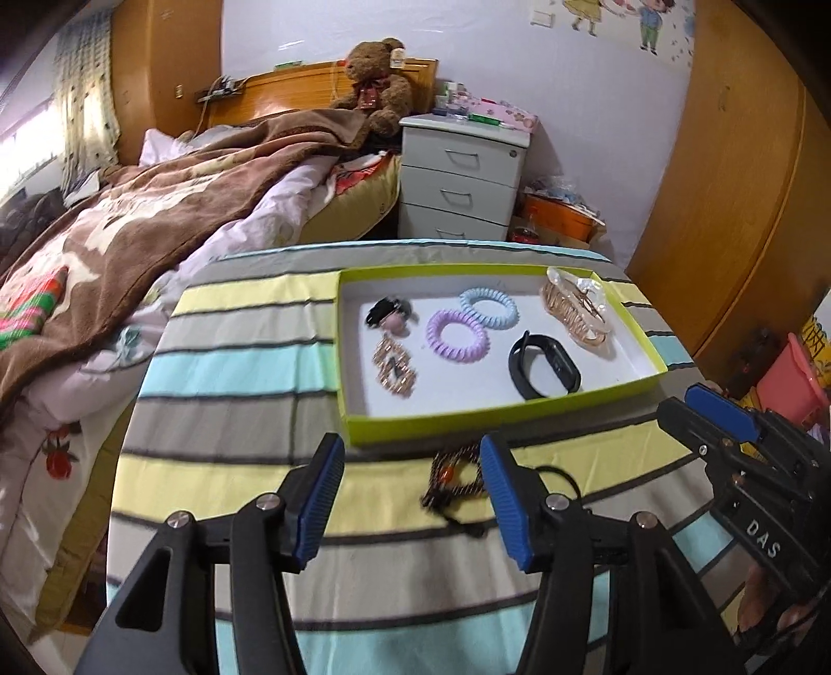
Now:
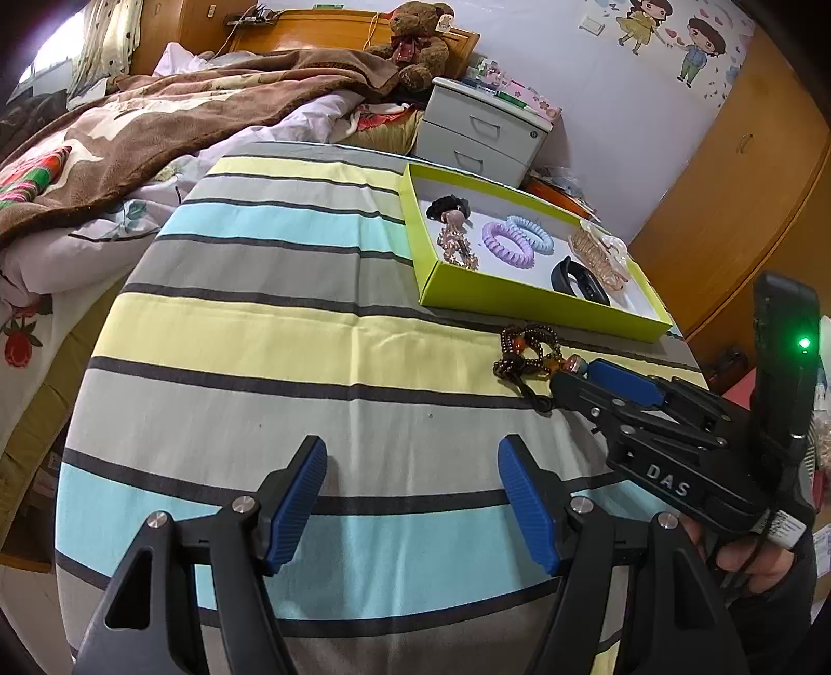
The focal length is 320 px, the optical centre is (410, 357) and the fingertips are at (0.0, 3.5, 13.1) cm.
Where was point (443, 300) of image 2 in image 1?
[370, 438]
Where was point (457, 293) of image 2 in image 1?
[381, 433]
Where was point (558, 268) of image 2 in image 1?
[516, 349]
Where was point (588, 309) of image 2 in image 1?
[539, 407]
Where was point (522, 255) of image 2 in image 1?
[470, 347]
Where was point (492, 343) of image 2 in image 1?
[423, 472]
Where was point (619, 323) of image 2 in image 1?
[589, 401]
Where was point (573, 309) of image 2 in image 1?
[519, 412]
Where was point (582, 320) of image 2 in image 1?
[539, 413]
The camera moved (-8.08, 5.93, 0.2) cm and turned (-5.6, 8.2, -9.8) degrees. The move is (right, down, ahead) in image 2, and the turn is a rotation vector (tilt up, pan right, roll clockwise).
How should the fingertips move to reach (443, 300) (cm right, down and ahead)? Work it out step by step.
Same point in image 1: (370, 438)
Lens distortion: small
Corrected for the turn = (370, 438) rotated by (5.6, -8.2, 9.8) degrees = (313, 396)
Shift in x = 313 − 443 = -130 px
Pixels from centre = 313 − 410 = -97 px
Depth = (focal length × move right − pixels from centre × move ahead) / shift = (320 × (-8.08) − (-97) × 0.2) / (-130) = (-2585.6 − (-19.4)) / (-130) = -2566.2 / (-130) = 19.7 cm
Right of the camera = (x − centre x) × depth / focal length = (443 − 410) × 19.7 / 320 = 2.0 cm
Down from the camera = (y − centre y) × depth / focal length = (300 − 357) × 19.7 / 320 = -3.5 cm
Offset = (right, down, depth) − fingertips = (2.0, -3.5, 19.7) − (0.0, 3.5, 13.1) = (2.0, -7.0, 6.6) cm
Between the fingers? no
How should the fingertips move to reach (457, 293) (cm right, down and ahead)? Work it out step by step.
Same point in image 1: (381, 433)
Lens distortion: small
Corrected for the turn = (381, 433) rotated by (5.6, -8.2, 9.8) degrees = (325, 392)
Shift in x = 325 − 457 = -132 px
Pixels from centre = 325 − 410 = -85 px
Depth = (focal length × move right − pixels from centre × move ahead) / shift = (320 × (-8.08) − (-85) × 0.2) / (-132) = (-2585.6 − (-17)) / (-132) = -2568.6 / (-132) = 19.5 cm
Right of the camera = (x − centre x) × depth / focal length = (457 − 410) × 19.5 / 320 = 2.9 cm
Down from the camera = (y − centre y) × depth / focal length = (293 − 357) × 19.5 / 320 = -3.9 cm
Offset = (right, down, depth) − fingertips = (2.9, -3.9, 19.5) − (0.0, 3.5, 13.1) = (2.9, -7.4, 6.4) cm
Between the fingers? no
